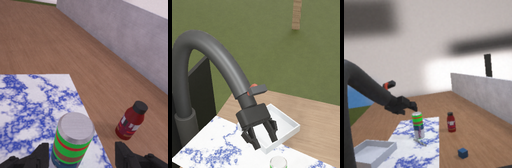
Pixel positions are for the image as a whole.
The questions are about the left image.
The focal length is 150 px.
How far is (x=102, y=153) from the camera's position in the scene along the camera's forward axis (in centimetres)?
32.9

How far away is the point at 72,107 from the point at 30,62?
9.70 inches

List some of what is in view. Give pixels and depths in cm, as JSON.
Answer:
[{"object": "bottle", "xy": [131, 120], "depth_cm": 33.1}, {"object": "can", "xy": [71, 140], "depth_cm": 18.8}]

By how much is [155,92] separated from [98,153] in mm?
373

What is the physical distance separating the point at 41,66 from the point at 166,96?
48.9cm

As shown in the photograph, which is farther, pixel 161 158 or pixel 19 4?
pixel 19 4

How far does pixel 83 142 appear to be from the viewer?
0.625 ft

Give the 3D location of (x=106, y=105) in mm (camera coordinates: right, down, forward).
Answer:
(67, 65, 455)

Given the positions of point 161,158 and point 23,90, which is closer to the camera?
point 161,158

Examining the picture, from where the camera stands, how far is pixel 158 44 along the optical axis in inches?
24.09

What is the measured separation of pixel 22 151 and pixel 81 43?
2.018 feet

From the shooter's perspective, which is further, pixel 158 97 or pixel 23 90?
pixel 158 97

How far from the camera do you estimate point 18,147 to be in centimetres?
29.5

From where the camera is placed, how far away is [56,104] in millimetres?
408

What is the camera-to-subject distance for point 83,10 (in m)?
0.999

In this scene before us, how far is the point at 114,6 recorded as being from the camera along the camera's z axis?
775 millimetres

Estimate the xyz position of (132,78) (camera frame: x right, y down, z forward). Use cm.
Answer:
(20.3, -2.3, 62.7)

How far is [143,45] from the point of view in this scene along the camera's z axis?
0.669 m
